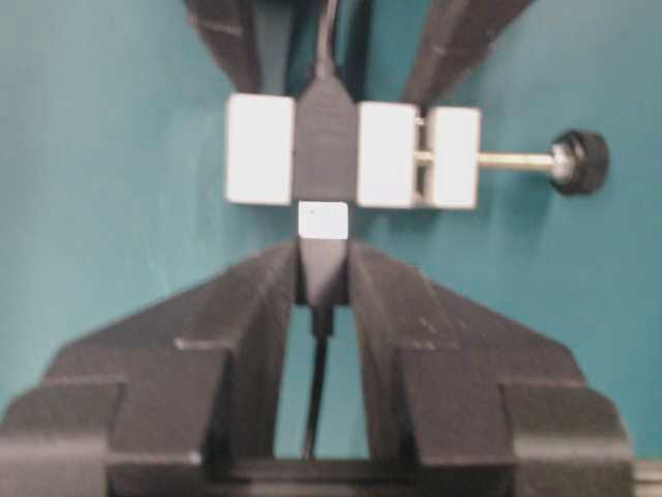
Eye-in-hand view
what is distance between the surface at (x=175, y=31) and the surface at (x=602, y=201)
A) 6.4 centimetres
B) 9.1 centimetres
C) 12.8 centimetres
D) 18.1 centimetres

C

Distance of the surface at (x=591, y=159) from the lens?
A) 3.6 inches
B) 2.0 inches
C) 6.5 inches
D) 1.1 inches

C

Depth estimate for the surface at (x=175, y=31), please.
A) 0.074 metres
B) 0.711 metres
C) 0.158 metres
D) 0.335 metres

C

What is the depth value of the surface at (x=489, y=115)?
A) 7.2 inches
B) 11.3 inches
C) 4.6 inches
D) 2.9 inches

A

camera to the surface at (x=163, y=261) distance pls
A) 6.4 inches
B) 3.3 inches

A

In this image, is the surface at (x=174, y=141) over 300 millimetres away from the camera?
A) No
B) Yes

A

